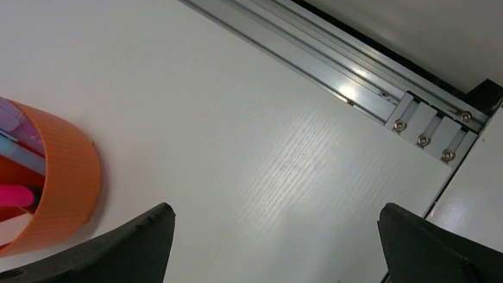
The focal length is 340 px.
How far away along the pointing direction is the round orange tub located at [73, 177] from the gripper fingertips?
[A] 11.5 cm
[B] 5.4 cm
[A]
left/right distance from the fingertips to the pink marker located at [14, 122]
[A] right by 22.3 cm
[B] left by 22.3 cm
[B]
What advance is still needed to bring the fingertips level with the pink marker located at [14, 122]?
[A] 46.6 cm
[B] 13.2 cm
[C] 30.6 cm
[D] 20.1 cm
[B]
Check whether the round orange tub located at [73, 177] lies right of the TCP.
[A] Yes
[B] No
[B]
